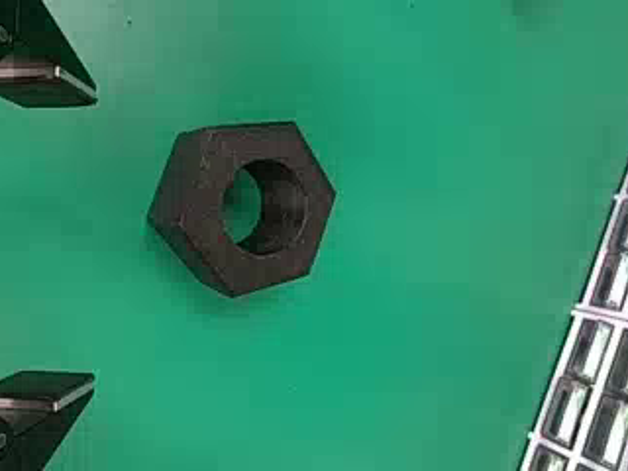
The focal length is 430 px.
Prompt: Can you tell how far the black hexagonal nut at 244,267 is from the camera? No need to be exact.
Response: 22 cm

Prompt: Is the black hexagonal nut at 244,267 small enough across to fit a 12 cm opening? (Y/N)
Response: Y

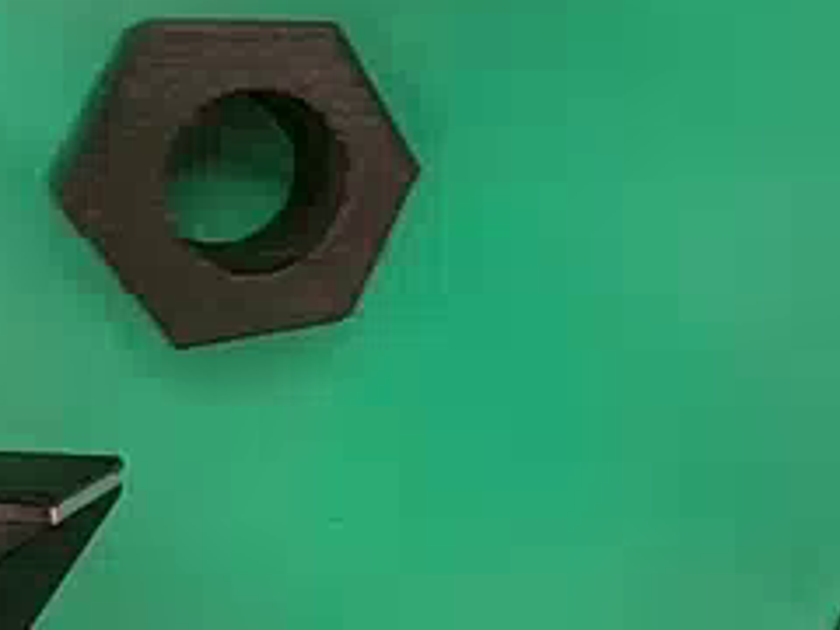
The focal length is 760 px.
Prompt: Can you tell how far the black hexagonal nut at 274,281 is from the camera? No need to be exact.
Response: 21 cm

